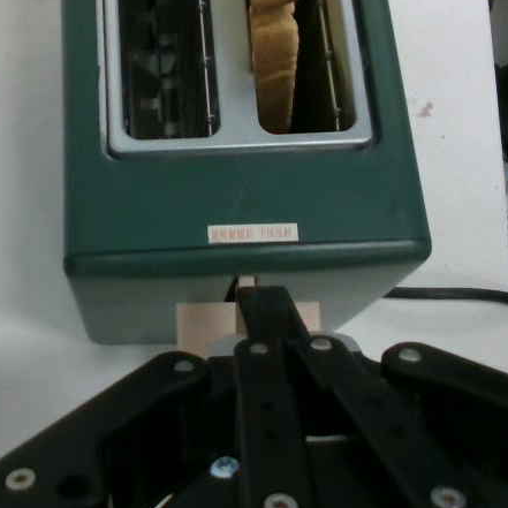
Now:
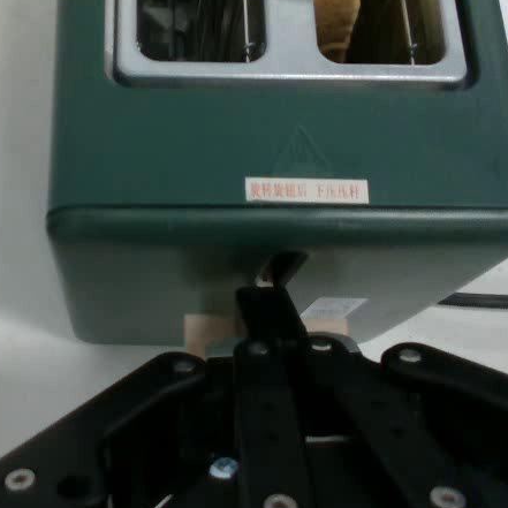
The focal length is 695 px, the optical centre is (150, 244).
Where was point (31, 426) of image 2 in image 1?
[57, 416]
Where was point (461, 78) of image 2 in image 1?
[367, 140]
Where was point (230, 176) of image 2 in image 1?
[196, 225]
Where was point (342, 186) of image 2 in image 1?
[279, 228]
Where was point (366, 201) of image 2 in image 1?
[296, 238]
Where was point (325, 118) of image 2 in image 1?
[265, 177]
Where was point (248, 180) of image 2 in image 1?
[209, 227]
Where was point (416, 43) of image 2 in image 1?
[339, 107]
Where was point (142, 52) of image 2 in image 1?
[128, 133]
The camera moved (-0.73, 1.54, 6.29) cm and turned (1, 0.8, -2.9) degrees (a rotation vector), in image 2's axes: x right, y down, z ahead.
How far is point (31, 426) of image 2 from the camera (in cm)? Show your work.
Same point in image 1: (57, 416)
Lens distortion: small
Corrected for the turn = (57, 416) rotated by (-1, -0.8, 2.9) degrees = (38, 424)
Shift in x = 38 - 31 = 7 px, too small to triangulate
Depth ≈ 30.4 cm
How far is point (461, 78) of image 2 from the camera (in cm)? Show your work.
Same point in image 1: (367, 140)
Lens distortion: small
Corrected for the turn = (367, 140) rotated by (-1, -0.8, 2.9) degrees = (361, 164)
Shift in x = 361 - 461 = -100 px
Pixels from centre = 361 - 150 = 211 px
Depth = (focal length × move right - pixels from centre × move ahead) / shift = (695 × (-0.73) - 211 × 6.29) / (-100) = (-507.35 - 1327.19) / (-100) = -1834.54 / (-100) = 18.3 cm
